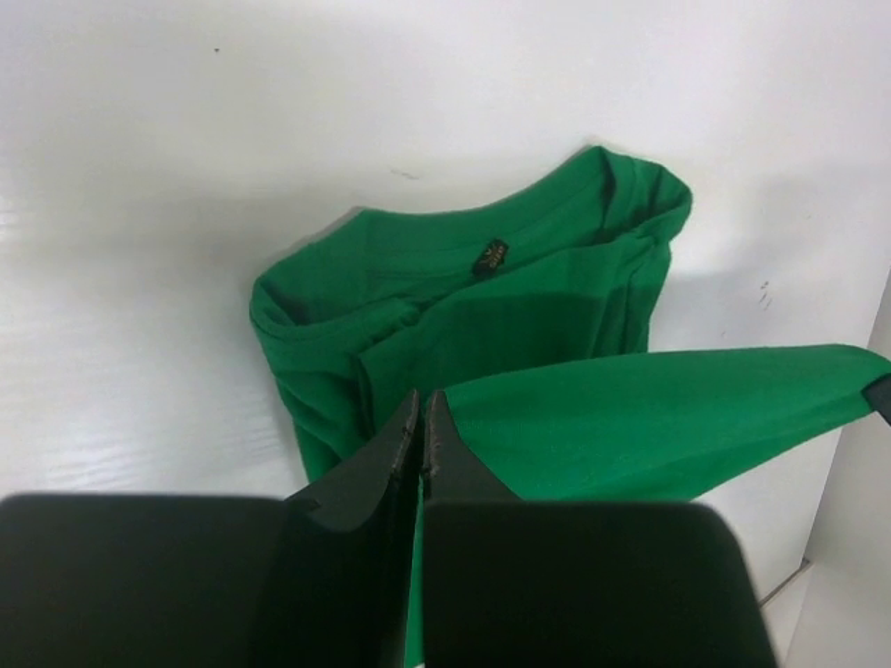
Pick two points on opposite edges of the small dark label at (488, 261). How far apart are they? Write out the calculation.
Actual span ≈ 2.2 cm
Edge pixels: (475, 278), (505, 242)
Span in pixels = √((505 - 475)² + (278 - 242)²) = 47 px
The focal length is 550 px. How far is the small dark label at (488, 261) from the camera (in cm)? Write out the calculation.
Distance = focal length × actual span / span in pixels = 550 × 2.2 / 47 = 25.7 cm
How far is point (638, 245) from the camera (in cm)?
28.8
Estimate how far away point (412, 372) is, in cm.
22.5
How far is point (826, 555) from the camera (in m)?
0.718
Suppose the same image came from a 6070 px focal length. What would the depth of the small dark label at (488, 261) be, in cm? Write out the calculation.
Distance = focal length × actual span / span in pixels = 6070 × 2.2 / 47 = 284.1 cm
